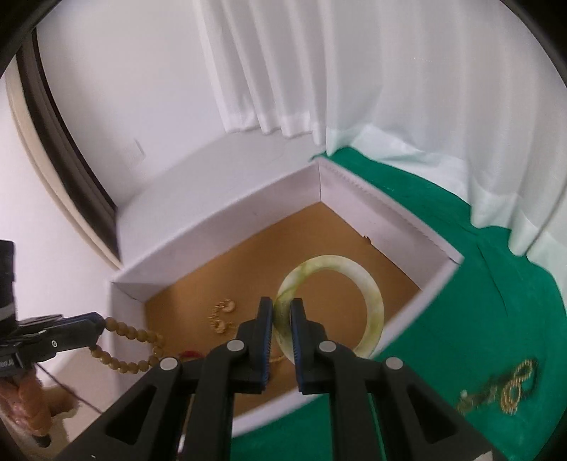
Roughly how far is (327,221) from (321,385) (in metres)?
0.373

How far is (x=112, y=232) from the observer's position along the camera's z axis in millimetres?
632

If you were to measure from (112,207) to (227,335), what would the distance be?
0.776 metres

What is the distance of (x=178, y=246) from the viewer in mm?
345

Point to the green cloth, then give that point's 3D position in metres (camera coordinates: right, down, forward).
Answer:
[461,284], at (0.308, 0.069, 0.276)

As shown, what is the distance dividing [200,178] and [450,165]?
721mm

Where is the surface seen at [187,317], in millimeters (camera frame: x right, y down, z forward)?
(-162, 127, 337)

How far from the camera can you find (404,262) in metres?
0.303

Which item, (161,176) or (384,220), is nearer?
(384,220)

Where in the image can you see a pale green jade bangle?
(376, 305)

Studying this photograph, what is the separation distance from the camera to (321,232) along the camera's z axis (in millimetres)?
403

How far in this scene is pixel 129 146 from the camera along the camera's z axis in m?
0.654

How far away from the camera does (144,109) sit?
0.610 metres

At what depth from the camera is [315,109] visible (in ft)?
1.793

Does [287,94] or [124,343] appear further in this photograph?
[287,94]

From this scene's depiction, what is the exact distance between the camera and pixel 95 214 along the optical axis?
0.564 meters

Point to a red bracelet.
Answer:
(190,354)

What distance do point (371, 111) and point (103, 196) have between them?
0.969 m

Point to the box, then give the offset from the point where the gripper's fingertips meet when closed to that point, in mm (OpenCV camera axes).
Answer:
[383, 220], offset (155, -73, 180)

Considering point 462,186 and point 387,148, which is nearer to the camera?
point 462,186

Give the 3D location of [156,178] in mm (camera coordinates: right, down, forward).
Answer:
(-528, -277, 782)
